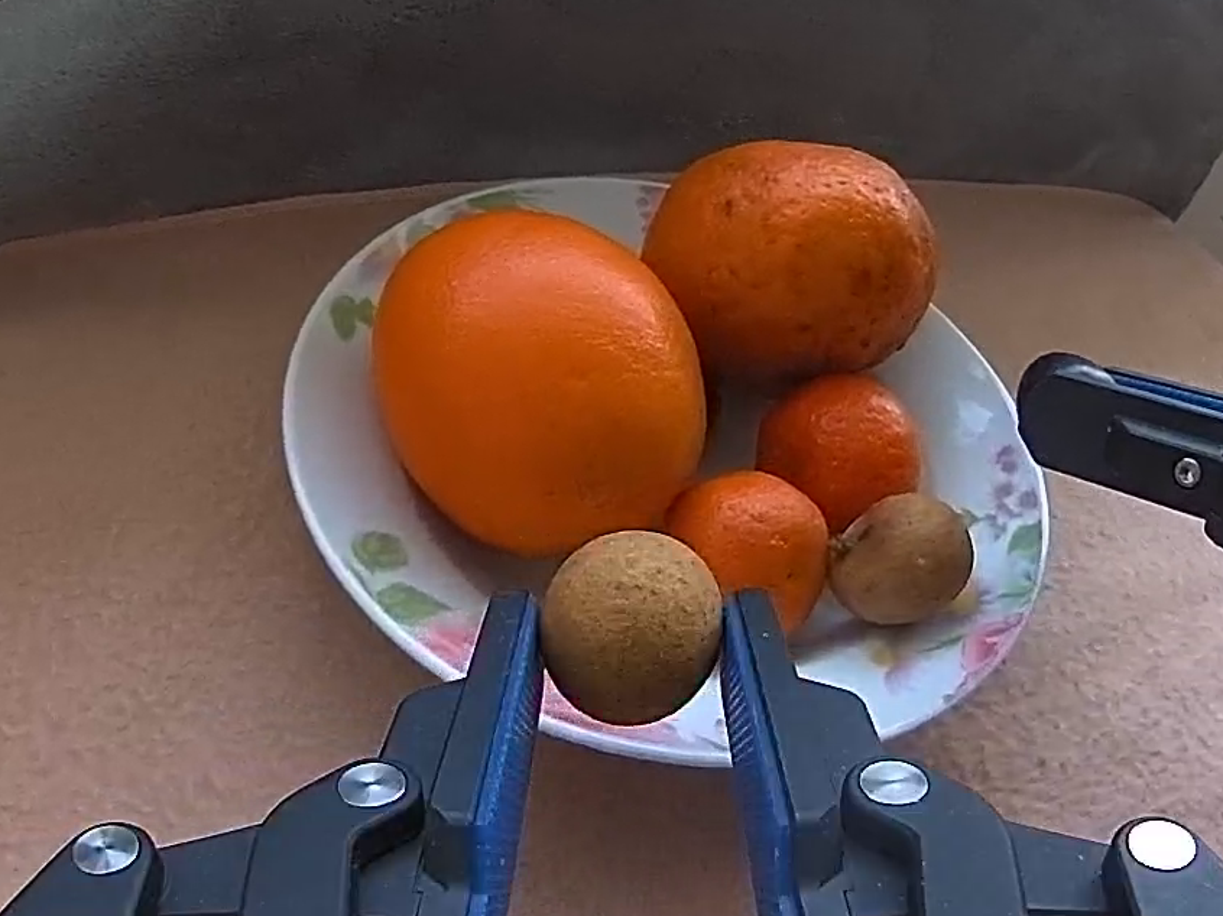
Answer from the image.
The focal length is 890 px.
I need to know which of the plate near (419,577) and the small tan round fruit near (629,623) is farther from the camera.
The plate.
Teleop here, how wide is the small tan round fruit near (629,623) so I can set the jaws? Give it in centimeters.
2.4 cm.
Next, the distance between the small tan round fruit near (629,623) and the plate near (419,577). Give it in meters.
0.065 m.
